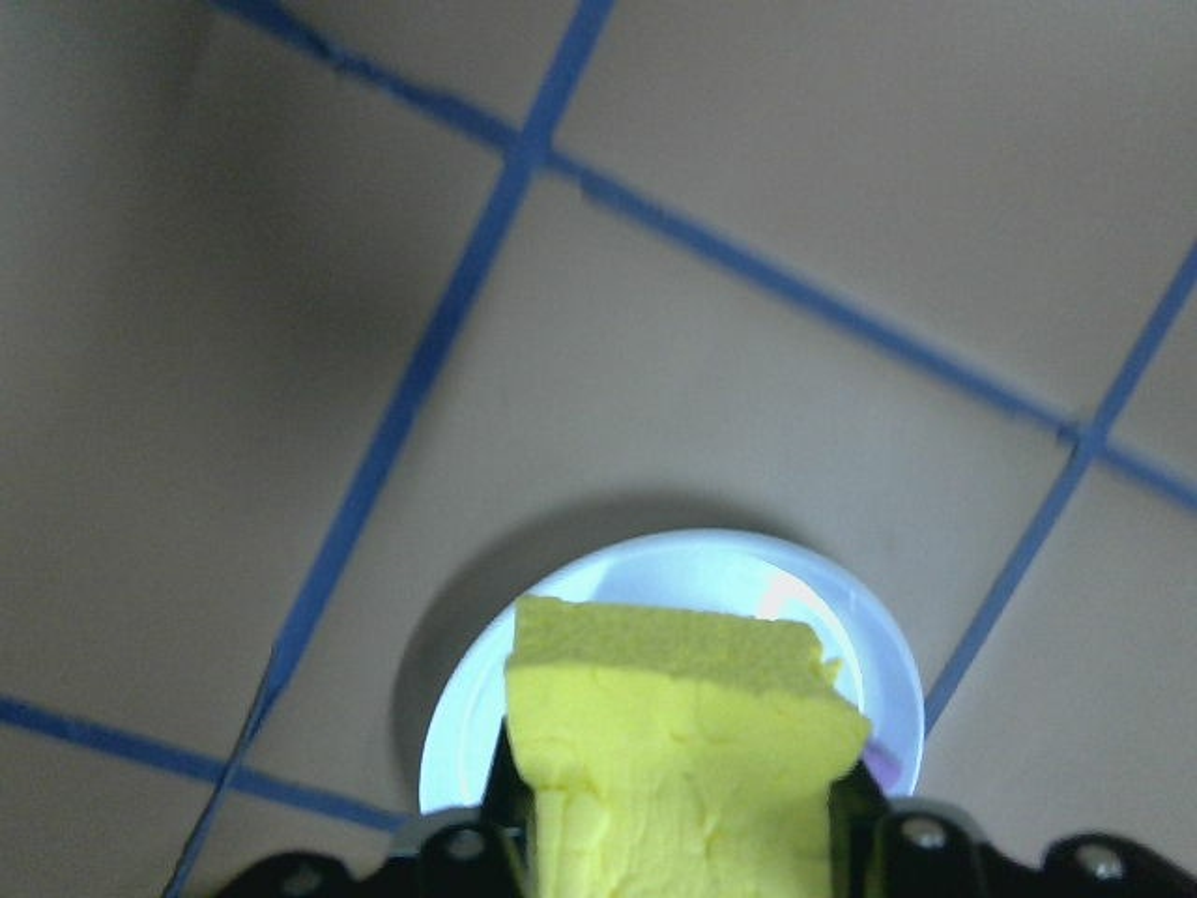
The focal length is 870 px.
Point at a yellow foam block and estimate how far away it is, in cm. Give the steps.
Pixel: (683, 739)
Opposite edges: (513, 747), (861, 747)
Size in pixels = 861 - 513 = 348 px
True size: about 5.5 cm
Distance = focal length * true size / size in pixels = 870 * 5.5 / 348 = 13.8 cm
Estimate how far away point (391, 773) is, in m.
0.316
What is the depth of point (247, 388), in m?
0.276
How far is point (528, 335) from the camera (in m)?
0.288
